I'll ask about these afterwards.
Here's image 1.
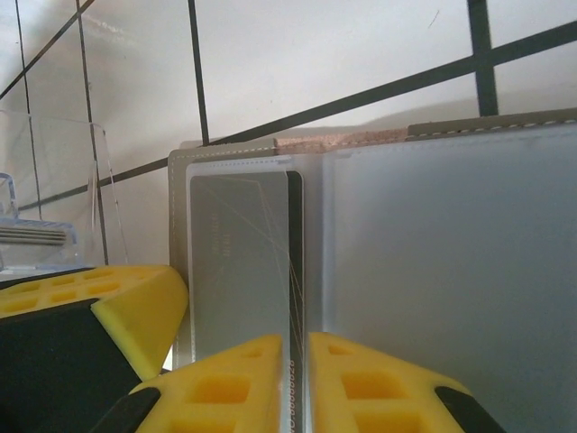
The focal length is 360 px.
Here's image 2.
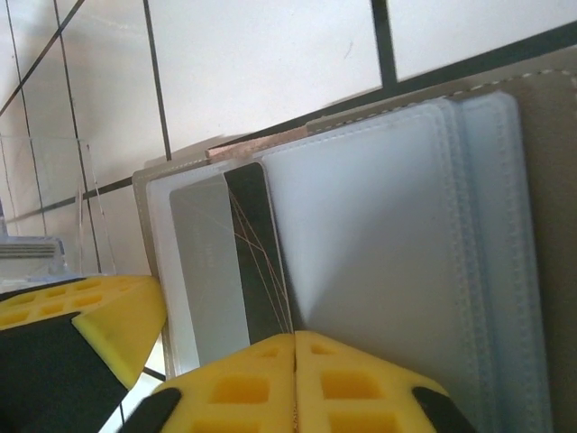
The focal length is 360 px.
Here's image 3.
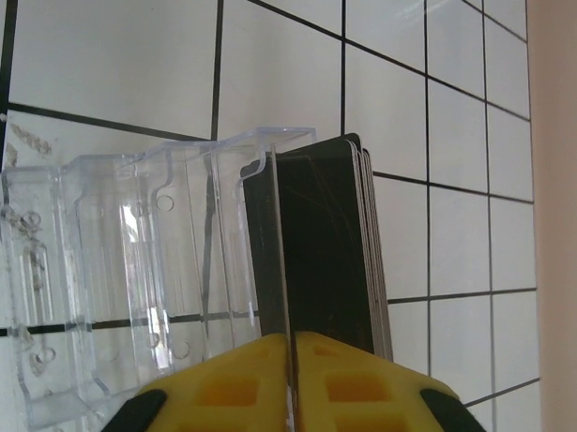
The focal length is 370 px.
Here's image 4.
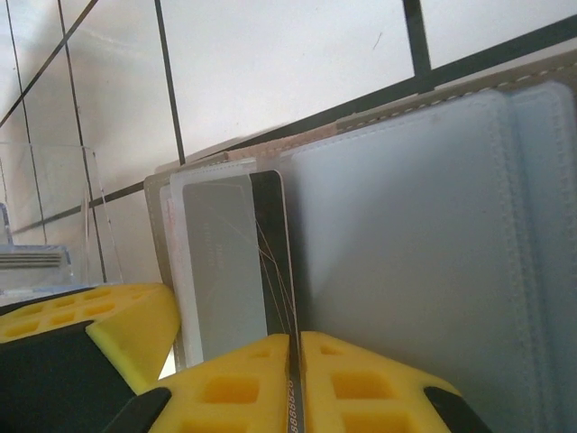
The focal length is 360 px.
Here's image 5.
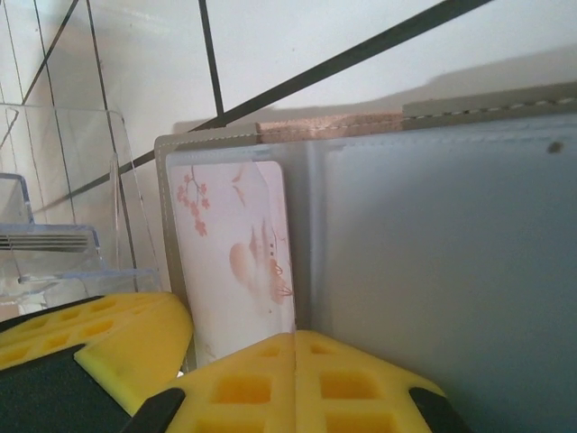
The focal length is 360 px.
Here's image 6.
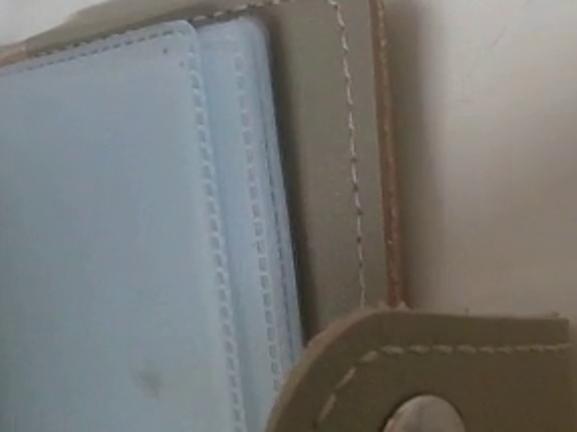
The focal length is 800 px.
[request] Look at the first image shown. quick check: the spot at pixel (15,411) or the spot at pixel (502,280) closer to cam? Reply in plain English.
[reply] The spot at pixel (502,280).
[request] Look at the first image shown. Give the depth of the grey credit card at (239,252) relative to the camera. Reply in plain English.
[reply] It's 12 cm away.
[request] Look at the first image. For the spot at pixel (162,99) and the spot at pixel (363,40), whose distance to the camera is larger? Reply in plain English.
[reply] The spot at pixel (162,99) is further.
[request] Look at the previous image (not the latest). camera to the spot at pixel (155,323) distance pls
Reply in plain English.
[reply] I'd say 12 cm.
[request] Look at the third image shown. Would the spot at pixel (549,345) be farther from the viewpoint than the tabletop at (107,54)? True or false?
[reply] true
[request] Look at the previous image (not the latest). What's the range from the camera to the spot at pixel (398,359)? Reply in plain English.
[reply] Around 7 cm.
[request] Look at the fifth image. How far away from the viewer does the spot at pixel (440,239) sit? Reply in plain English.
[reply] Roughly 6 cm from the viewpoint.
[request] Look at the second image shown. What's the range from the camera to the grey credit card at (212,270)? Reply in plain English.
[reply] About 12 cm from the camera.
